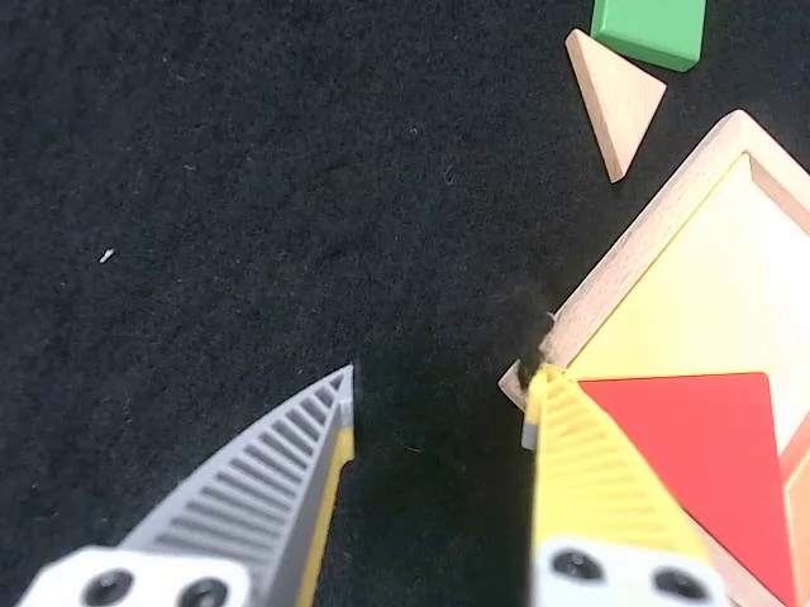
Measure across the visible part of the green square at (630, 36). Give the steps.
Actual span ≈ 3.6 cm
Edges: (591, 36), (701, 36)
Span in pixels = 701 − 591 = 110 px
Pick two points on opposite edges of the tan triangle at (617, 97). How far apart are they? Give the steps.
Actual span ≈ 2.5 cm
Edges: (586, 108), (662, 83)
Span in pixels = √((662 − 586)² + (108 − 83)²) = 80 px
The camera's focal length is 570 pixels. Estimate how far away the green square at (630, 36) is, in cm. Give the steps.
Depth = focal length × actual span / span in pixels = 570 × 3.6 / 110 = 18.7 cm
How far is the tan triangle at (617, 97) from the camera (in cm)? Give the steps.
Depth = focal length × actual span / span in pixels = 570 × 2.5 / 80 = 17.8 cm
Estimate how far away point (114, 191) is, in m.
0.154
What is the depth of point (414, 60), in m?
0.174
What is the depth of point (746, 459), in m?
0.169
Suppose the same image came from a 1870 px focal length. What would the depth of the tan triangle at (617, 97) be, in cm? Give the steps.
Depth = focal length × actual span / span in pixels = 1870 × 2.5 / 80 = 58.4 cm
